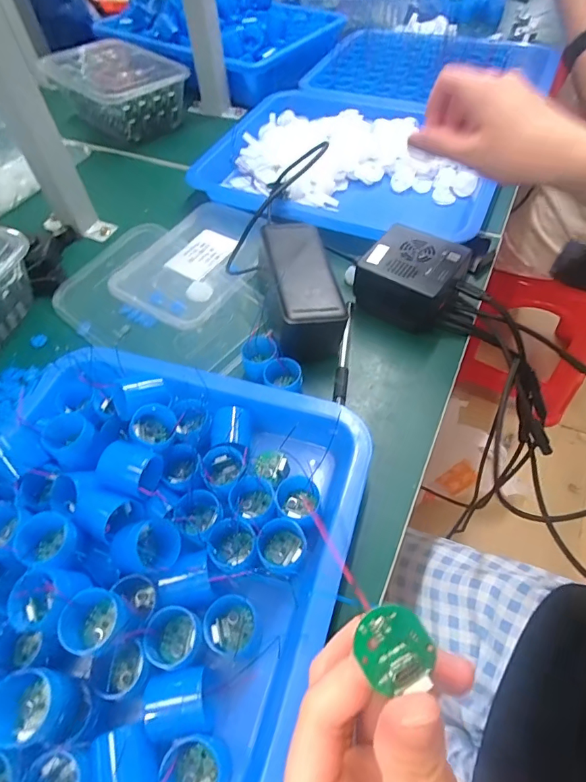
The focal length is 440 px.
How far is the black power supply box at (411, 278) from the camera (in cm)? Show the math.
Opposite edges: (357, 262), (453, 294)
Physical size ≈ 9.2 cm
Size in pixels = √((453 − 357)² + (294 − 262)²) = 101 px
Depth = focal length × physical size ÷ size in pixels = 440 × 9.2 ÷ 101 = 40.1 cm
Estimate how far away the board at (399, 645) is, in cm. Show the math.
Opposite edges: (392, 604), (392, 698)
Physical size ≈ 2.9 cm
Size in pixels = 698 − 604 = 94 px
Depth = focal length × physical size ÷ size in pixels = 440 × 2.9 ÷ 94 = 13.6 cm
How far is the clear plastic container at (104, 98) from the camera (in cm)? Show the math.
Opposite edges: (38, 60), (183, 120)
Physical size ≈ 22.7 cm
Size in pixels = √((183 − 38)² + (120 − 60)²) = 157 px
Depth = focal length × physical size ÷ size in pixels = 440 × 22.7 ÷ 157 = 63.6 cm
